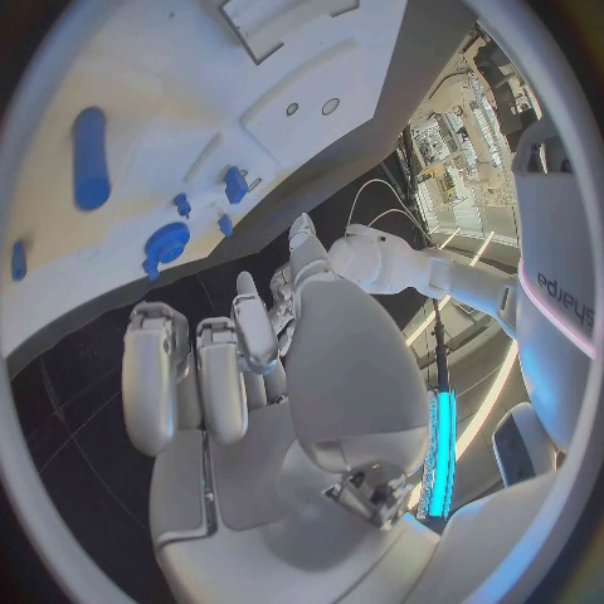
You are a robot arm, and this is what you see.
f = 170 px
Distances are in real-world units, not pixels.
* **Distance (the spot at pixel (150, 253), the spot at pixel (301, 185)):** 30 centimeters
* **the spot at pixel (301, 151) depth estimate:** 20 centimeters
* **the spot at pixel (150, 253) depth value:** 15 centimeters
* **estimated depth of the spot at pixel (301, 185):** 34 centimeters
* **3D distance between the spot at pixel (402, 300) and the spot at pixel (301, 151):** 132 centimeters
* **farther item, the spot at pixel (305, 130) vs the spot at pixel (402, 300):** The spot at pixel (402, 300)
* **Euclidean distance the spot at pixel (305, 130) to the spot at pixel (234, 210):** 15 centimeters
